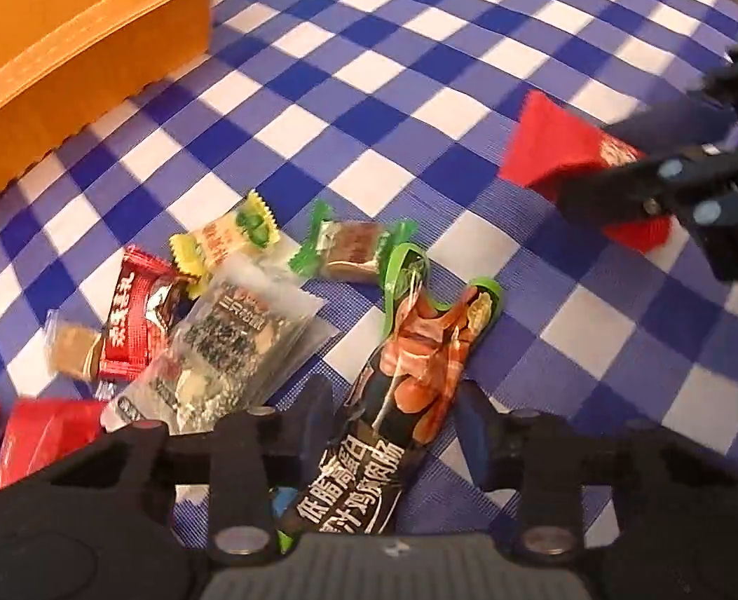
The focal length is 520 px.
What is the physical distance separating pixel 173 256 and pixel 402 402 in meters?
0.12

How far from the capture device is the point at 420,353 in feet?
0.51

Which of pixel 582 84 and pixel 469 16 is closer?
pixel 582 84

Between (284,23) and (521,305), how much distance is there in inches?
8.96

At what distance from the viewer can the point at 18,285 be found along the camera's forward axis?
0.723 feet

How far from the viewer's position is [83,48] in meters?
0.21

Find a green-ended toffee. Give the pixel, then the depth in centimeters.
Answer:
(351, 244), 19.0 centimeters

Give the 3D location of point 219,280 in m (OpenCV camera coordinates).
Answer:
(-0.054, -0.007, 0.183)

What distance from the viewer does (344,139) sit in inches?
9.15

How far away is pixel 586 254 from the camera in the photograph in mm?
190

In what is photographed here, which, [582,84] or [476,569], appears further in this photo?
[582,84]

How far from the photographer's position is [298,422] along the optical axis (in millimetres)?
105

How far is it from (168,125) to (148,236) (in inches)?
2.86

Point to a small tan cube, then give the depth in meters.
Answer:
[74, 350], 0.187 meters

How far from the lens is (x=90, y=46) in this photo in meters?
0.22

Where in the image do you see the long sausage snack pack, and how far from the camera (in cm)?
[404,402], 14.8 cm

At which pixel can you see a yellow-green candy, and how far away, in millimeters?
(228, 237), 201 millimeters

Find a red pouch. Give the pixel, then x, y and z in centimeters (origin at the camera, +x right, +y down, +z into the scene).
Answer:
(43, 437), at (-11.6, 5.1, 15.5)

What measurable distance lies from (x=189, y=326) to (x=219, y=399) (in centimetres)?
2.9

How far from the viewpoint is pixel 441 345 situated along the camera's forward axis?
0.516 feet

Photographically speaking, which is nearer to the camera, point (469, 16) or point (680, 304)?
point (680, 304)

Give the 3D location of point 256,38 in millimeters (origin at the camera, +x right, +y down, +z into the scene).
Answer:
(-70, -156, 283)
